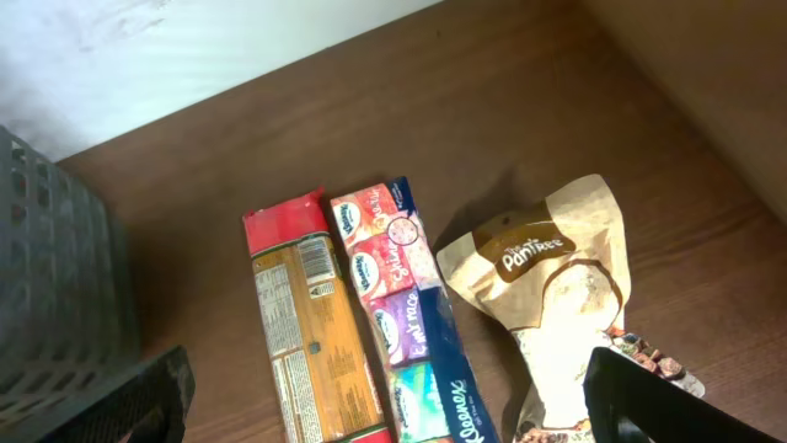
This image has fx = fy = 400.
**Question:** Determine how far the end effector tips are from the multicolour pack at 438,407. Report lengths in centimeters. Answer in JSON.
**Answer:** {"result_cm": 21.2}

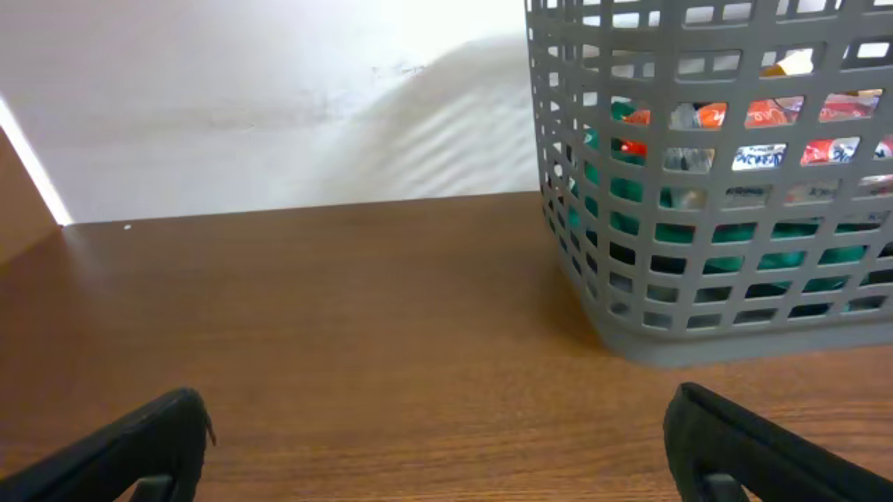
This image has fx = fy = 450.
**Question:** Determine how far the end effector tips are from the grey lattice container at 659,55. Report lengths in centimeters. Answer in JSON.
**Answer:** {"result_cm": 19.1}

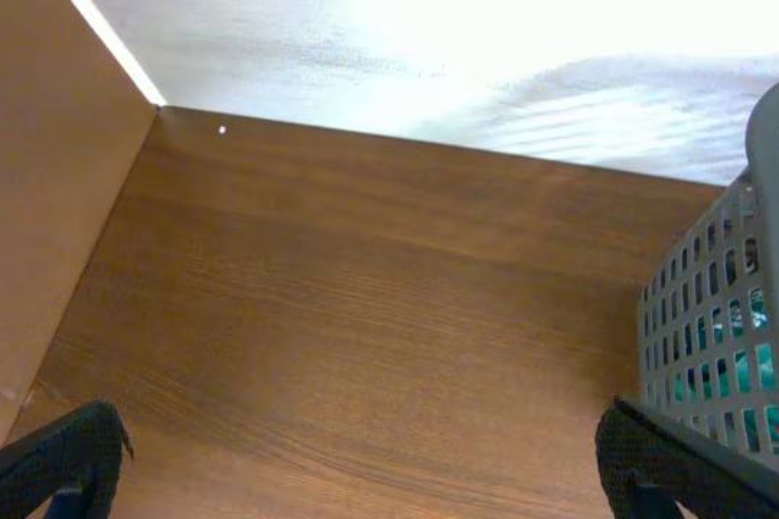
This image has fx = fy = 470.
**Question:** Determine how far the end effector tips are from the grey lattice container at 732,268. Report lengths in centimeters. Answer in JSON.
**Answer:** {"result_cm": 34.2}

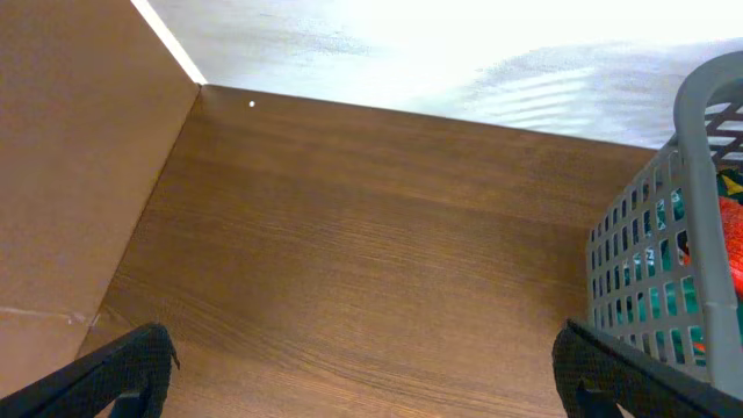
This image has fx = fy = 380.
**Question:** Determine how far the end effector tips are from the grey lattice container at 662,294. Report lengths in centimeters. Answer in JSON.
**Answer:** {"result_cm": 30.1}

